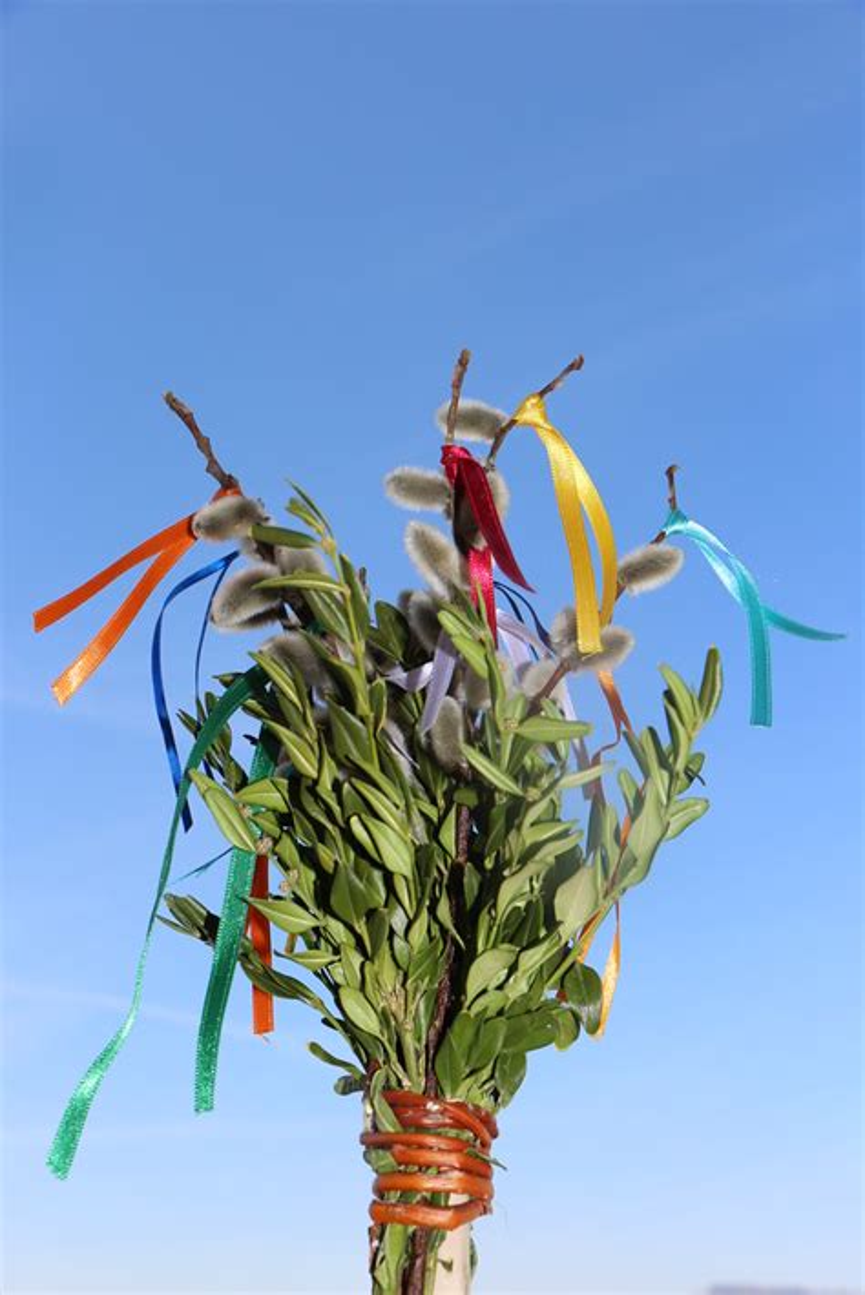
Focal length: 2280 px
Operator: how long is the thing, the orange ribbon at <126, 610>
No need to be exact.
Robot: about 4 inches
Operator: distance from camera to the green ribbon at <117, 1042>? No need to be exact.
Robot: about 32 inches
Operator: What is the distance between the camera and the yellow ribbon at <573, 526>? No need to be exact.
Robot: about 31 inches
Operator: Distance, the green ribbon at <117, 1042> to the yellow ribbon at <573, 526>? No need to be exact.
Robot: about 10 inches
